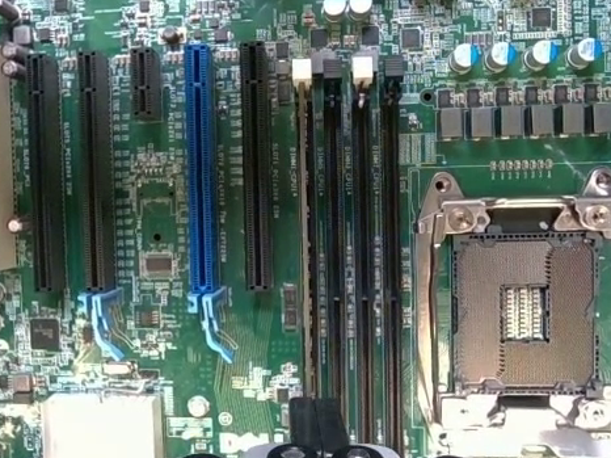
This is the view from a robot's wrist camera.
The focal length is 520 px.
(1) Does the empty CPU socket near (527,309) stretch wider than 35 millimeters? (yes/no)
Solution: Yes.
